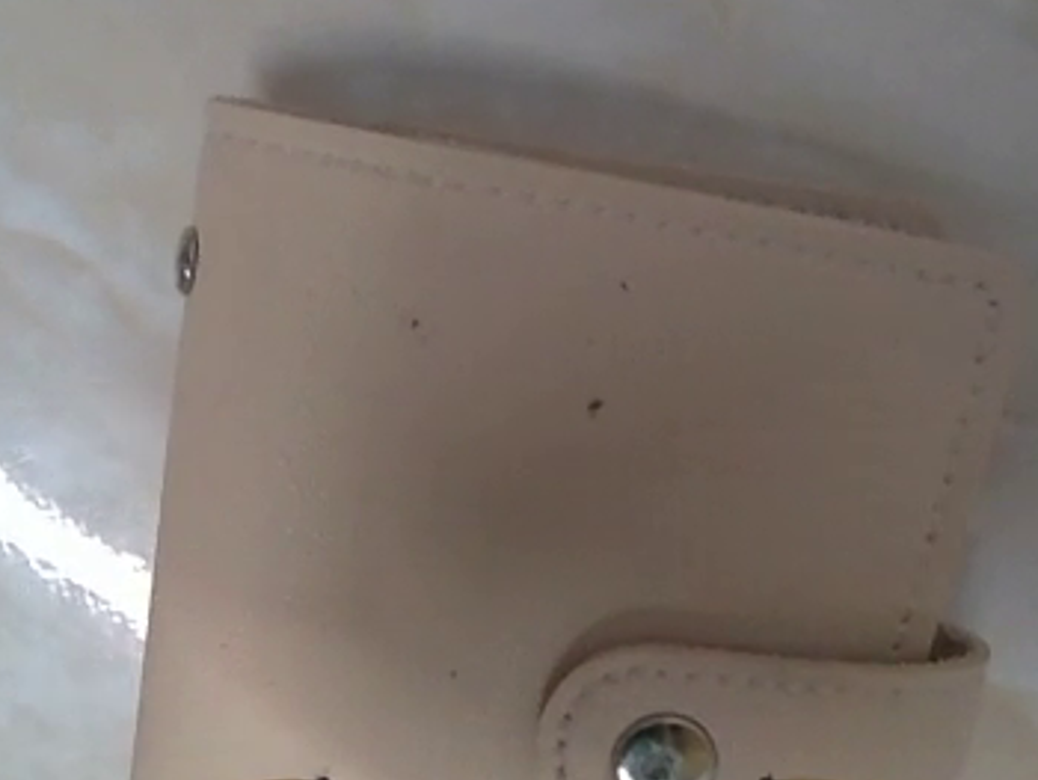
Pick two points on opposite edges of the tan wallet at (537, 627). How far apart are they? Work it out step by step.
Physical size ≈ 8.5 cm
Edge pixels: (156, 583), (983, 680)
Size in the image = √((983 − 156)² + (680 − 583)²) = 833 px
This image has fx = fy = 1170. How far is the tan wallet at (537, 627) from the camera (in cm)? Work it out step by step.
Depth = focal length × physical size ÷ size in the image = 1170 × 8.5 ÷ 833 = 11.9 cm
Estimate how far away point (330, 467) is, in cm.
11.1
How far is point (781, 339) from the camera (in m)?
0.107
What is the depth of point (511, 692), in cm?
11.3
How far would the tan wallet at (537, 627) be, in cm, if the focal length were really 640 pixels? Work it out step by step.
Depth = focal length × physical size ÷ size in the image = 640 × 8.5 ÷ 833 = 6.5 cm
